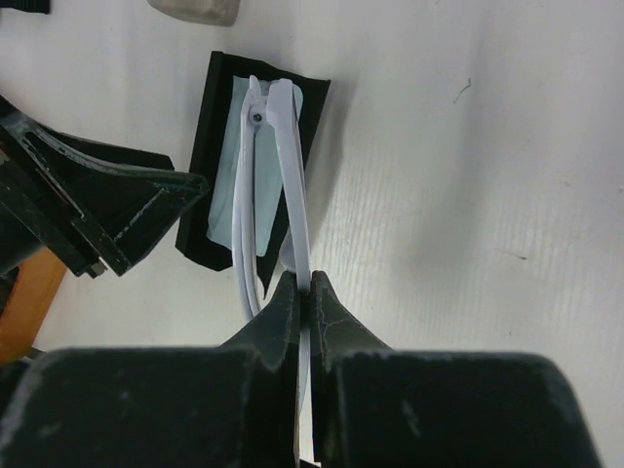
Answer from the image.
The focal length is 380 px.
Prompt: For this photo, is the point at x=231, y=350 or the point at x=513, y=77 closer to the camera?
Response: The point at x=231, y=350

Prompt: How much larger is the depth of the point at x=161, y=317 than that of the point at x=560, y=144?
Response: 157 millimeters

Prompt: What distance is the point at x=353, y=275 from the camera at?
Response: 287 millimeters

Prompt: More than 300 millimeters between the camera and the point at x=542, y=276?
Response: No

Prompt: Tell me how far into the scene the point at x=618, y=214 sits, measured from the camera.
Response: 214 millimeters

